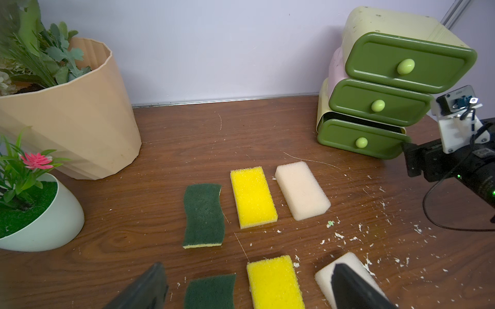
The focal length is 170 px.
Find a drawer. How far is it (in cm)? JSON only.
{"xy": [403, 106], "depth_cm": 37.3}
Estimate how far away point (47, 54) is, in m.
0.267
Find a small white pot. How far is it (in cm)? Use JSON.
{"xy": [55, 228], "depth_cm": 24.7}
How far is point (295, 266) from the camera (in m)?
0.286
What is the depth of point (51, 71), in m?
0.259
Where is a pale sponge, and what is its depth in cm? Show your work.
Pixel: (308, 202)
Edges: (290, 163), (314, 216)
Size in pixels = √((314 − 290)² + (216 − 163)²) = 58 px
True size ≈ 11.2 cm
Depth = focal length × true size / size in pixels = 170 × 11.2 / 58 = 32.8 cm
